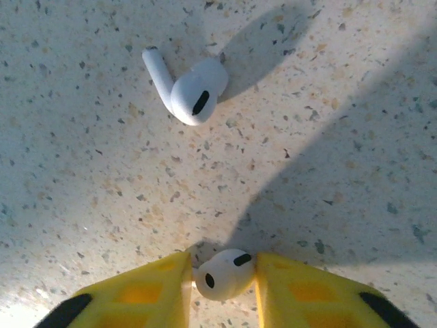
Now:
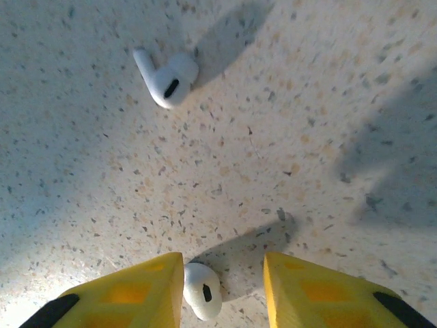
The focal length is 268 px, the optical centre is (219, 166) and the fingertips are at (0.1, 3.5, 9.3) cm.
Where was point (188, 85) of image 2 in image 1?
[216, 97]
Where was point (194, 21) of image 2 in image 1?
[220, 20]
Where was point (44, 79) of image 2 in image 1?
[9, 76]
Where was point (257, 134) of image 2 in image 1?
[295, 157]
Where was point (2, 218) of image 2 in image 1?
out of view
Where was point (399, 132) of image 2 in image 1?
out of view
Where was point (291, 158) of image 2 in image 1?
[333, 185]
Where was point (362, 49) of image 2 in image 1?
[417, 70]
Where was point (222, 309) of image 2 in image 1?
out of view
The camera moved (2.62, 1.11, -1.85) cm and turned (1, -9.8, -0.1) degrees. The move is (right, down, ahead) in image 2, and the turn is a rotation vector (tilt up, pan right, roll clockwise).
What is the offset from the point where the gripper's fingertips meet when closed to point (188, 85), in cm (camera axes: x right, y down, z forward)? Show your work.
Same point in image 1: (216, 97)
Lens distortion: small
Corrected for the turn = (216, 97) rotated by (-1, 9.8, 0.1) degrees = (262, 101)
Parallax in x = 262 - 188 = 74 px
Pixels from centre = 262 - 219 = 43 px
Depth = (focal length * move right - pixels from centre * move ahead) / parallax = (268 * 2.62 - 43 * (-1.85)) / 74 = (702.16 - (-79.55)) / 74 = 781.71 / 74 = 10.6 cm
Right of the camera = (x - centre x) * depth / focal length = (188 - 219) * 10.6 / 268 = -1.2 cm
Down from the camera = (y - centre y) * depth / focal length = (85 - 166) * 10.6 / 268 = -3.2 cm
From the fingertips = (right, down, depth) - fingertips = (-1.2, -3.2, 10.6) - (0.1, 3.5, 9.3) = (-1.3, -6.7, 1.3) cm
Between the fingers? no
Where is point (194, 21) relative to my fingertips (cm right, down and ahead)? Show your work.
Same point in image 1: (220, 20)
Lens distortion: small
Corrected for the turn = (220, 20) rotated by (-1, 9.8, 0.1) degrees = (266, 24)
Parallax in x = 266 - 194 = 72 px
Pixels from centre = 266 - 219 = 47 px
Depth = (focal length * move right - pixels from centre * move ahead) / parallax = (268 * 2.62 - 47 * (-1.85)) / 72 = (702.16 - (-86.95)) / 72 = 789.11 / 72 = 11.0 cm
Right of the camera = (x - centre x) * depth / focal length = (194 - 219) * 11.0 / 268 = -1.0 cm
Down from the camera = (y - centre y) * depth / focal length = (21 - 166) * 11.0 / 268 = -6.0 cm
From the fingertips = (right, down, depth) - fingertips = (-1.0, -6.0, 11.0) - (0.1, 3.5, 9.3) = (-1.1, -9.5, 1.7) cm
Between the fingers? no
